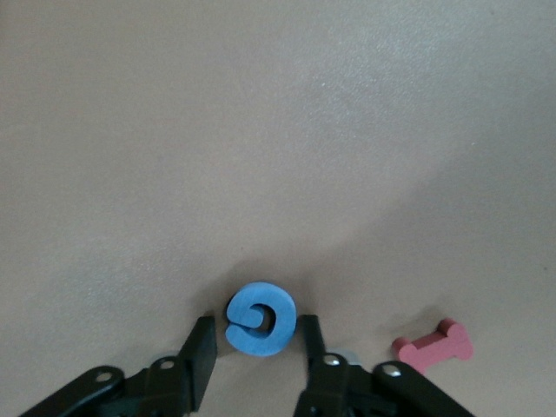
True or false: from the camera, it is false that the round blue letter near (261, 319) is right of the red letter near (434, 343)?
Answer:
true
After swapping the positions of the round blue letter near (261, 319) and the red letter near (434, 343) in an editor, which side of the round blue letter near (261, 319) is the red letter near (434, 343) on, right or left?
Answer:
left
